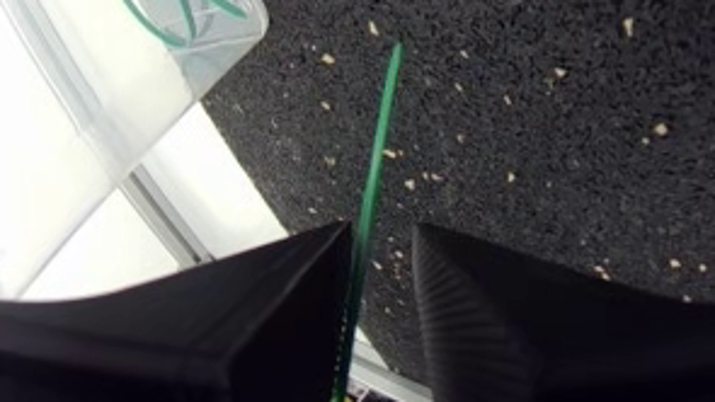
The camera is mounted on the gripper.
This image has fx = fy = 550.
Q1. Please tell me the depth of the spot at (575, 381) as seen from the camera. Measure in centimeters.
A1. 3.9 centimeters

Q2. Of the spot at (677, 194) and the spot at (18, 90), which one is farther from the camera?
A2. the spot at (18, 90)

Q3. please estimate depth for the spot at (112, 185)
Measure in centimeters.
A3. 19.2 centimeters

